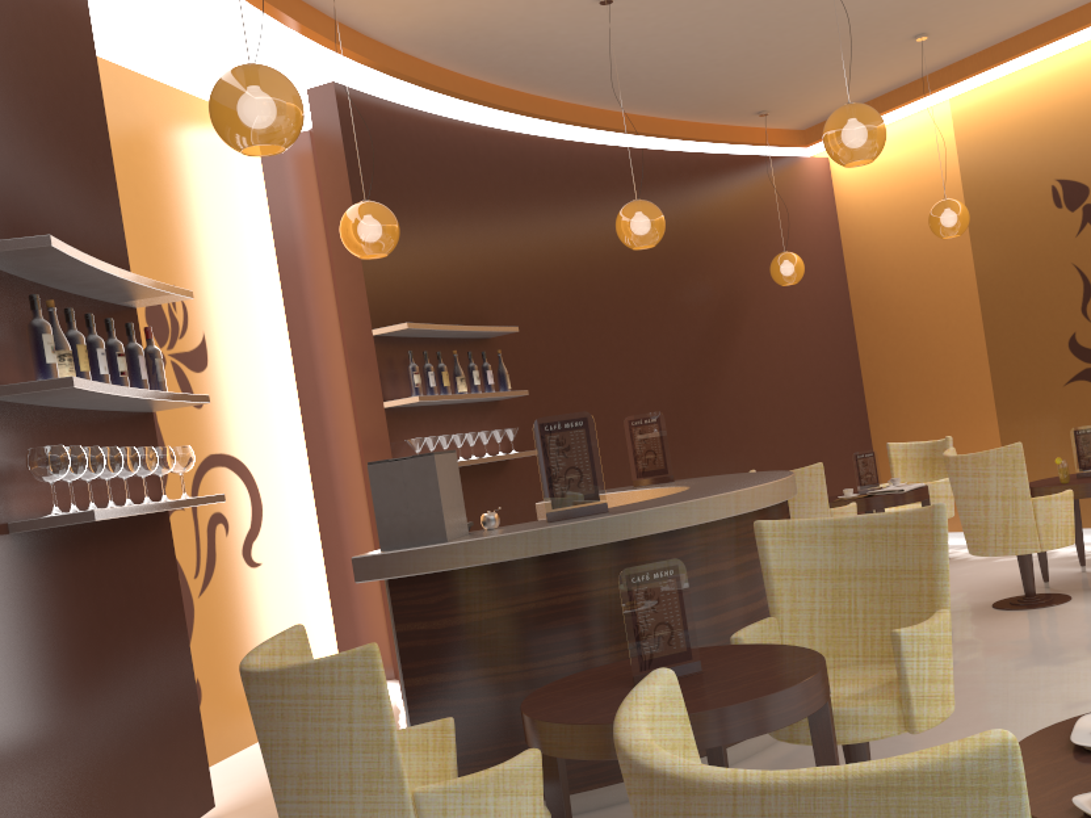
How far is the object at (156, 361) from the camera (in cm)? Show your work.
Endpoints: (149, 324), (160, 390)
Physical size ≈ 27.2 cm
Size in pixels = sqrt((160 - 149)^2 + (390 - 324)^2) = 67 px
Focal length ≈ 1160 px
Distance from the camera = focal length * physical size / size in pixels = 1160 * 27.2 / 67 = 470.9 cm
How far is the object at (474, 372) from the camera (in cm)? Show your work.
Endpoints: (470, 351), (477, 393)
Physical size ≈ 28.7 cm
Size in pixels = sqrt((477 - 470)^2 + (393 - 351)^2) = 43 px
Distance from the camera = focal length * physical size / size in pixels = 1160 * 28.7 / 43 = 774.2 cm
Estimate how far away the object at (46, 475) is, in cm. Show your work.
Endpoints: (46, 445), (55, 515)
Physical size ≈ 22.2 cm
Size in pixels = sqrt((55 - 46)^2 + (515 - 445)^2) = 71 px
Distance from the camera = focal length * physical size / size in pixels = 1160 * 22.2 / 71 = 362.7 cm
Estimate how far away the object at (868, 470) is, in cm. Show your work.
Endpoints: (860, 451), (865, 494)
Physical size ≈ 33.6 cm
Size in pixels = sqrt((865 - 860)^2 + (494 - 451)^2) = 43 px
Distance from the camera = focal length * physical size / size in pixels = 1160 * 33.6 / 43 = 906.4 cm
